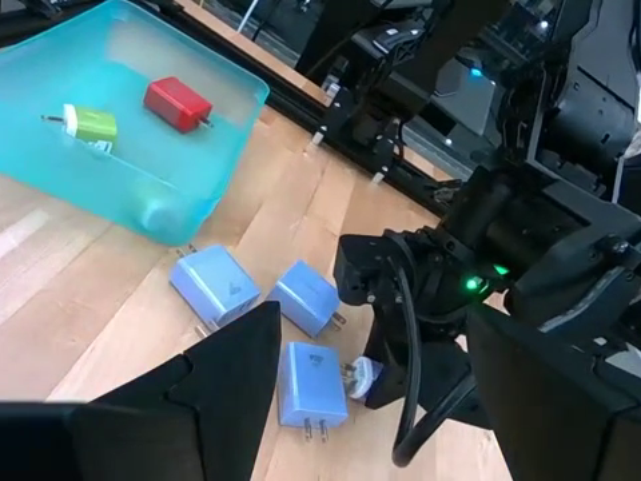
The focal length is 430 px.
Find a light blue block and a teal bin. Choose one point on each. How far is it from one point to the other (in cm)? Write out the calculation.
Light blue block: pixel (211, 281), depth ~ 32.9 cm
Teal bin: pixel (151, 186), depth ~ 32.0 cm
Difference across the image ~ 8.3 cm
Depth difference = 32.9 - 32.0 = 0.9 cm
Distance = sqrt(difference across the image**2 + depth difference**2) = sqrt(8.3**2 + 0.9**2) = 8.3 cm
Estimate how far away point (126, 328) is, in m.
0.298
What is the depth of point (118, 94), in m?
0.462
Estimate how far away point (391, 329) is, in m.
0.307
